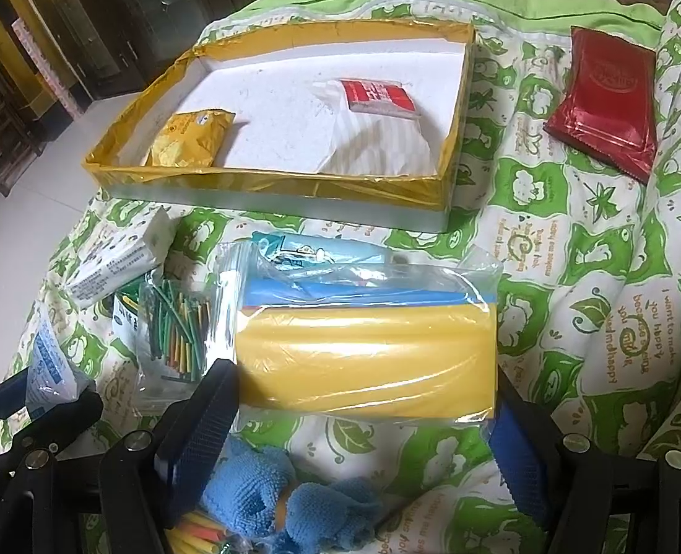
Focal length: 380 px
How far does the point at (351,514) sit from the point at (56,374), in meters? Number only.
0.142
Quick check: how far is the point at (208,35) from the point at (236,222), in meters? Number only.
0.317
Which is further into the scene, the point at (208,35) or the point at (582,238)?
point at (208,35)
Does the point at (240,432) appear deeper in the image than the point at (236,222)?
no
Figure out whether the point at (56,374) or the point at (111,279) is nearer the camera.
point at (56,374)
